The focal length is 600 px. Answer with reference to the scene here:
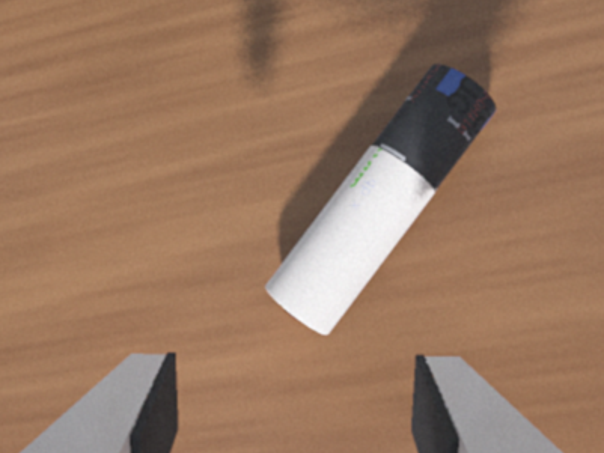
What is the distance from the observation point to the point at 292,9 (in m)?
0.162

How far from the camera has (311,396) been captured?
14.6cm

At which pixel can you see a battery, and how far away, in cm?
[381,197], 13.1 cm

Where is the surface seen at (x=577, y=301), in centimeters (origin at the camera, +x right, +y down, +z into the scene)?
(6.2, 1.7, 13.6)

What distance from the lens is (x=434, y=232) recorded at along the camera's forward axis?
145mm

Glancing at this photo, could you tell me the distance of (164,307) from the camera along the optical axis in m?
0.158

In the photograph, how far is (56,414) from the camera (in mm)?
160

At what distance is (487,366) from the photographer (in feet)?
0.453

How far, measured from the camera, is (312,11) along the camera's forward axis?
160mm

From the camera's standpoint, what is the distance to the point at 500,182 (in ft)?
0.469
